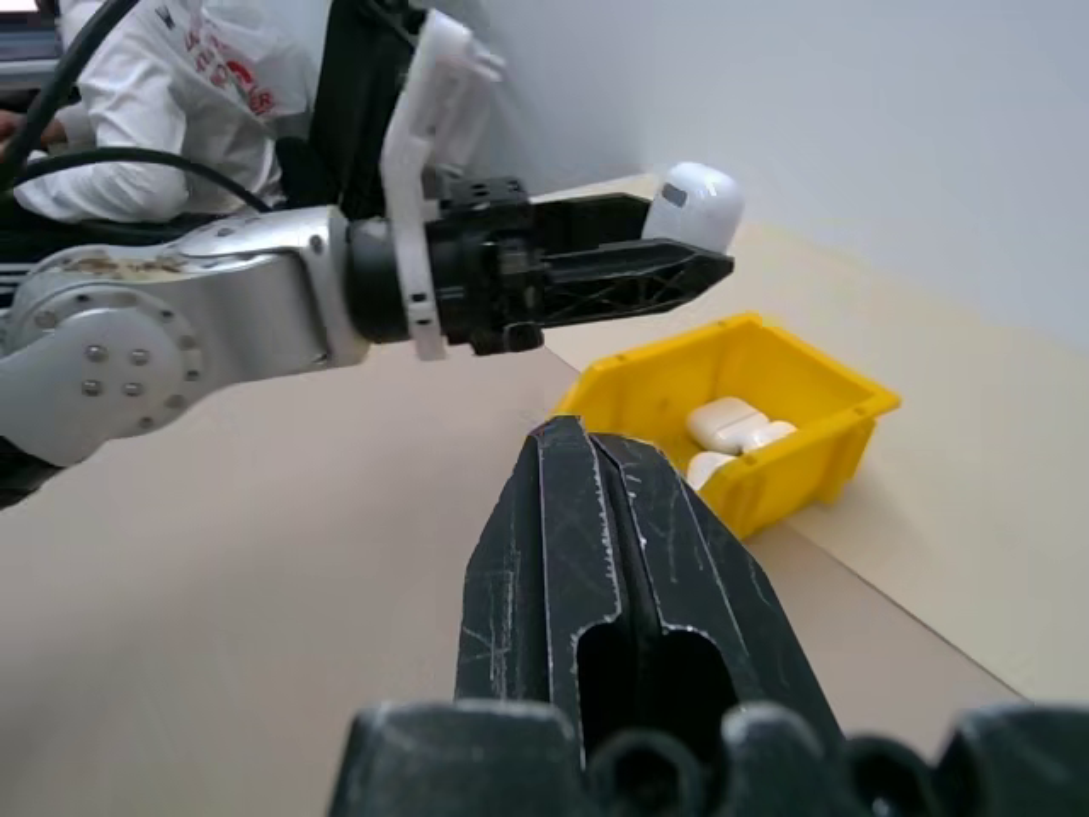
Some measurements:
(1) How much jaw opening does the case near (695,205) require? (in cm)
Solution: I'd put it at 3.3 cm.
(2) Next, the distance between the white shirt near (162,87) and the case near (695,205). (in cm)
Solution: Around 110.7 cm, point to point.
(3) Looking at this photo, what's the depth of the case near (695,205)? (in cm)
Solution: I'd say 24.6 cm.
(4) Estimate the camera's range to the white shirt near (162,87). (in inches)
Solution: About 40.9 in from the camera.
